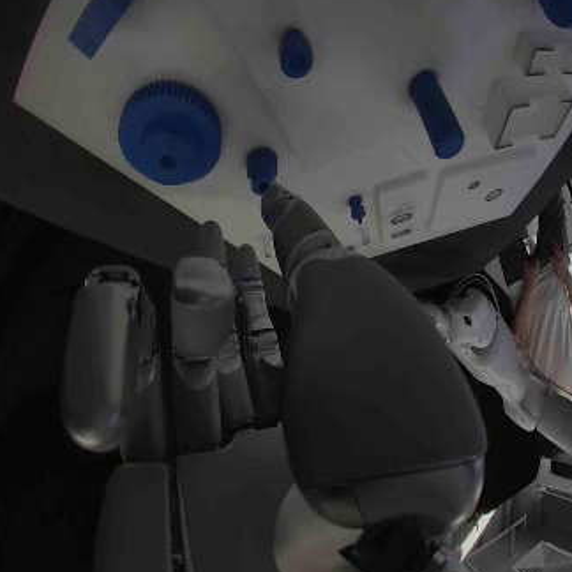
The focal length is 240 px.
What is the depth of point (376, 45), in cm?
8.2
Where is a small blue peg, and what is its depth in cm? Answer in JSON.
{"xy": [260, 165], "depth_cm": 14.6}
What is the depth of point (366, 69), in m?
0.09
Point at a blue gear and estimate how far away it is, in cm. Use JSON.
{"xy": [168, 131], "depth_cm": 10.0}
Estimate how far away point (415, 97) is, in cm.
10.0
